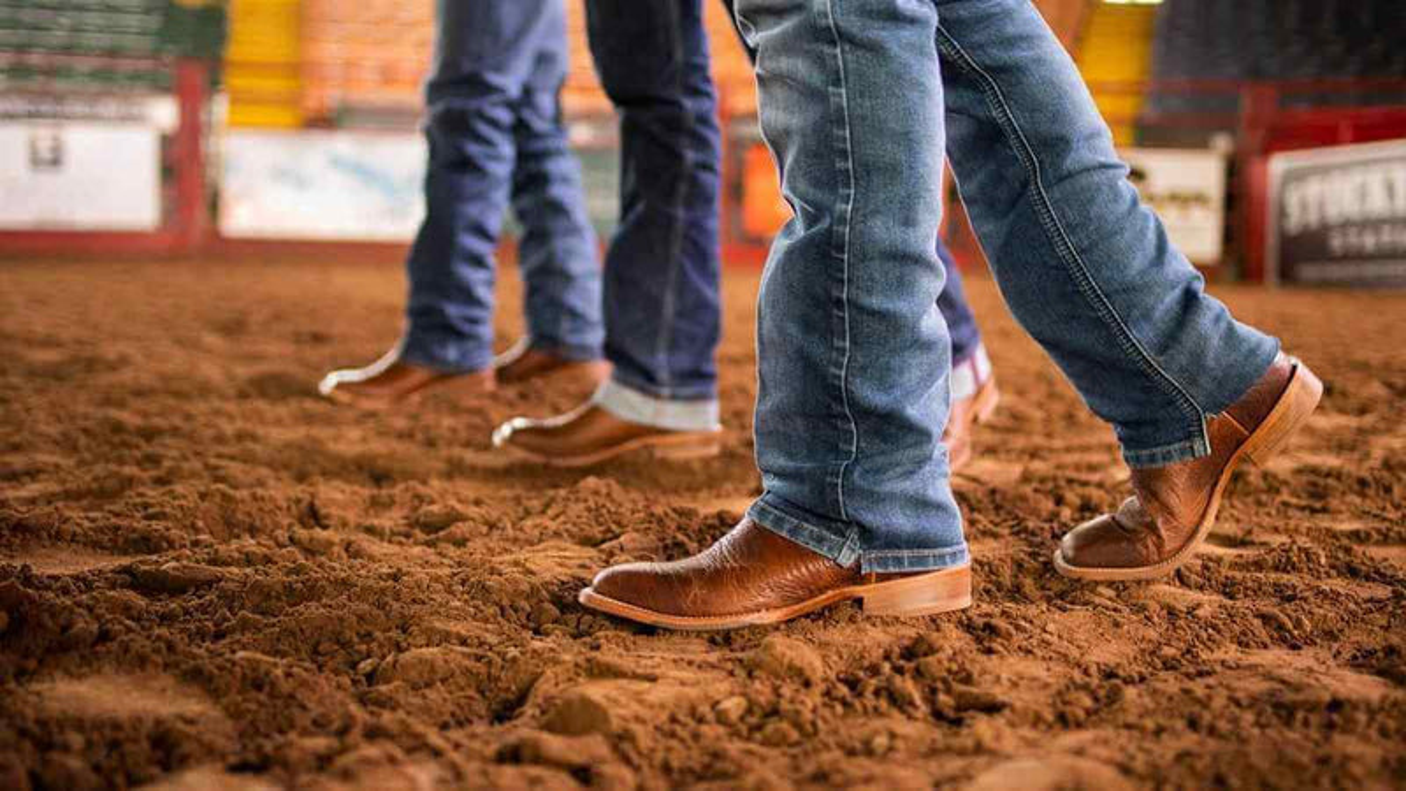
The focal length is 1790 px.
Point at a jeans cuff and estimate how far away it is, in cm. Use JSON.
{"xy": [851, 545], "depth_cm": 136.1}
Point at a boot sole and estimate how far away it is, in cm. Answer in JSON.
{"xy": [872, 603], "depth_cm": 137.4}
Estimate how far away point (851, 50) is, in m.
1.288
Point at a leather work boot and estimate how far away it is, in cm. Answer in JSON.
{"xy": [763, 586], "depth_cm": 136.4}
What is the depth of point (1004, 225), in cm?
145.2
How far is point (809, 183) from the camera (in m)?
1.319
